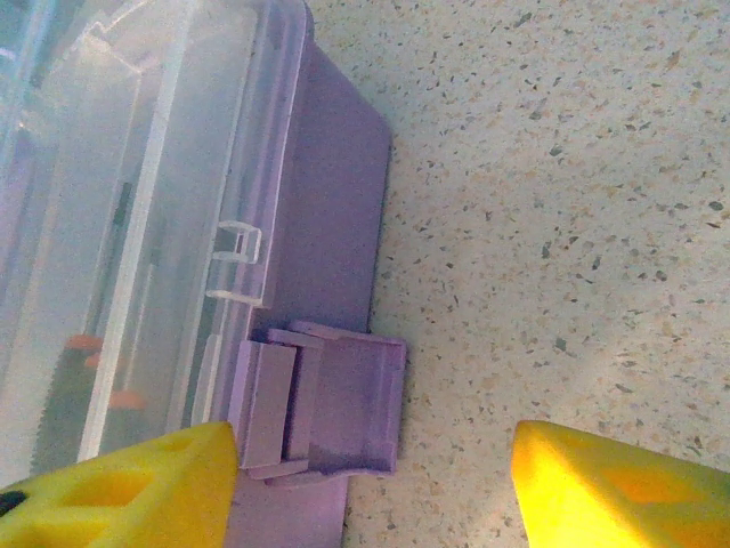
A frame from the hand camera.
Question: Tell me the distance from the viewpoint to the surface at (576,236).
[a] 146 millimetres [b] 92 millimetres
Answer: a

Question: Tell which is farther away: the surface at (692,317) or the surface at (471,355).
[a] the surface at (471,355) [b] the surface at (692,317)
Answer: a

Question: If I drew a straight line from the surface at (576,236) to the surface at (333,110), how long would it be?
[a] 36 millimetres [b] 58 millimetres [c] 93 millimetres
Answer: c

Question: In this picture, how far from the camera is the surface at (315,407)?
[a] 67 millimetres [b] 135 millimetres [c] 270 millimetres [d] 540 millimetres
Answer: b

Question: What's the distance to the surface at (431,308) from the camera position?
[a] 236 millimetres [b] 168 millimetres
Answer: b

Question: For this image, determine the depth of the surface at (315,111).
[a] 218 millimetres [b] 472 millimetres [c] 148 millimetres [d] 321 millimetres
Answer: c

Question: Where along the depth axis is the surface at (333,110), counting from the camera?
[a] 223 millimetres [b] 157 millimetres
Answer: b

